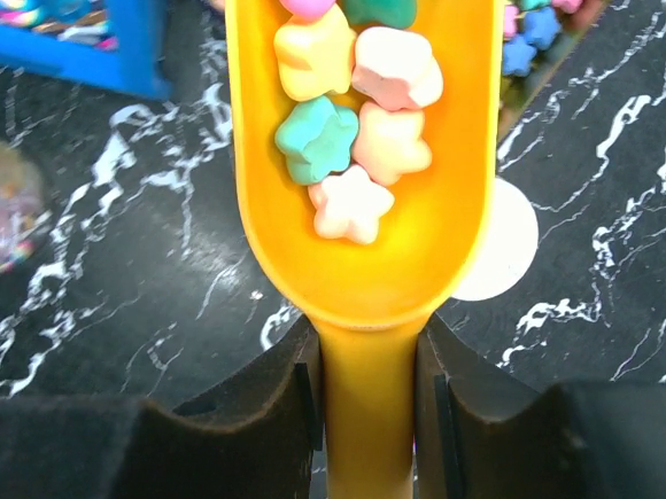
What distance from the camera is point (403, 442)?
0.124 meters

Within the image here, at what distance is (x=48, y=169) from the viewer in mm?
290

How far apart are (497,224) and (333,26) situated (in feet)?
0.753

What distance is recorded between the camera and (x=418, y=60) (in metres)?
0.115

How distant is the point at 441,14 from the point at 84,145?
23.7 cm

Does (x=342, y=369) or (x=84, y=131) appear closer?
(x=342, y=369)

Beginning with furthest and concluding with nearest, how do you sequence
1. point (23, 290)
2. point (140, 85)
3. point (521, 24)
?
point (23, 290)
point (521, 24)
point (140, 85)

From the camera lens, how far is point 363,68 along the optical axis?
119 millimetres

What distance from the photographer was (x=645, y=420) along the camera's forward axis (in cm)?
3.1

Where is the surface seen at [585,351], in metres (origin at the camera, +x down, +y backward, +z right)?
(0.076, -0.356, 0.188)

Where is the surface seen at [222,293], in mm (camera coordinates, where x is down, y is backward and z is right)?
(27, -316, -68)

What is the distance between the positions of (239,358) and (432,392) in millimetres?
261

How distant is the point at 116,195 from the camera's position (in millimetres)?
297

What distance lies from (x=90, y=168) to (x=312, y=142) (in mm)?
212

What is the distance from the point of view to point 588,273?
0.342 m

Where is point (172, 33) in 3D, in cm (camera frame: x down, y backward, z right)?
(-11.9, -28.1, -8.7)

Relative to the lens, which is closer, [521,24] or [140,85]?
[140,85]

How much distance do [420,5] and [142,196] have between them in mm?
224

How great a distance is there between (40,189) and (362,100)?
226 mm

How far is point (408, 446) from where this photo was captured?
12.5 cm

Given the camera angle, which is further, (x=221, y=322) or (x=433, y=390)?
(x=221, y=322)

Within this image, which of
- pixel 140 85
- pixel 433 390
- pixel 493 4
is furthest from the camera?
pixel 140 85

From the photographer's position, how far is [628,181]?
33.0 cm
